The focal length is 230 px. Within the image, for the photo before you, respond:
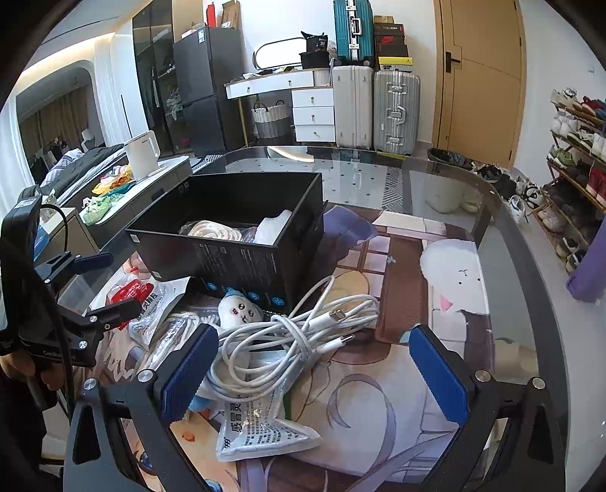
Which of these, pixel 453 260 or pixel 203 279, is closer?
pixel 203 279

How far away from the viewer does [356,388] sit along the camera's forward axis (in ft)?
0.468

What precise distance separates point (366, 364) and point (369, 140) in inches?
72.88

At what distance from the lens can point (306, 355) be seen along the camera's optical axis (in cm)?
12.9

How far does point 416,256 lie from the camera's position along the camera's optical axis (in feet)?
0.763

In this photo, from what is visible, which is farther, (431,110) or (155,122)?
(155,122)

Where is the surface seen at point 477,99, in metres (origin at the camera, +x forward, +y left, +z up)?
(1.330, -1.493, 1.497)

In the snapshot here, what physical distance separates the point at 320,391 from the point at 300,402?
0.052 ft

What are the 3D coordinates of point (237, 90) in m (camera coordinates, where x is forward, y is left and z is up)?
(1.579, 0.688, 1.539)

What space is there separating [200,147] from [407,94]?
2079 millimetres

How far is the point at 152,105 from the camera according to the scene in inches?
71.59

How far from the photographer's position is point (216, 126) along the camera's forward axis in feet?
6.074

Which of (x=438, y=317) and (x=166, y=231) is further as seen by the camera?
(x=166, y=231)

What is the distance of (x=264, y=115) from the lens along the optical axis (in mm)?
1700

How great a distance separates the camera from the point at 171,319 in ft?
0.549

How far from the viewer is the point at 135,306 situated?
15.1 cm

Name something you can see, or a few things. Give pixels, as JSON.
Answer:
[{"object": "wooden door", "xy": [480, 76]}, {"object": "round glass table", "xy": [436, 178]}, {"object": "tangled white charging cable", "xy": [299, 336]}]

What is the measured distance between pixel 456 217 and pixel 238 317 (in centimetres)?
32.0
